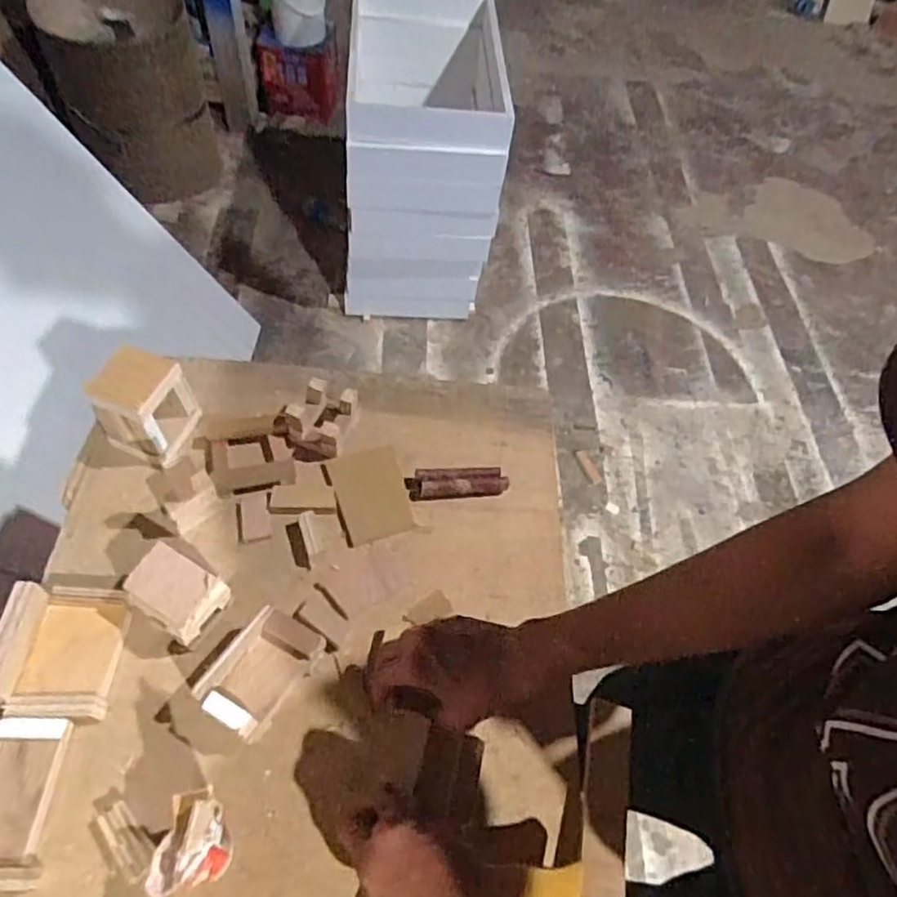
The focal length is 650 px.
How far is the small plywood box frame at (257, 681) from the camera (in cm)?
58.1
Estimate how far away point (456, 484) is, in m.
0.717
